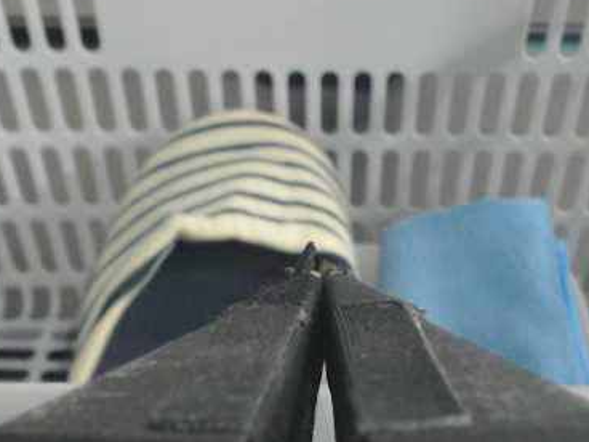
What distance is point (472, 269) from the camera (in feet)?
1.316

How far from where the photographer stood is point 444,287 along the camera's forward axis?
399 millimetres

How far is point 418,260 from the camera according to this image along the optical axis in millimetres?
412

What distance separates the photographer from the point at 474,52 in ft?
1.353

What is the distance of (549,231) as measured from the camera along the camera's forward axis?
16.20 inches
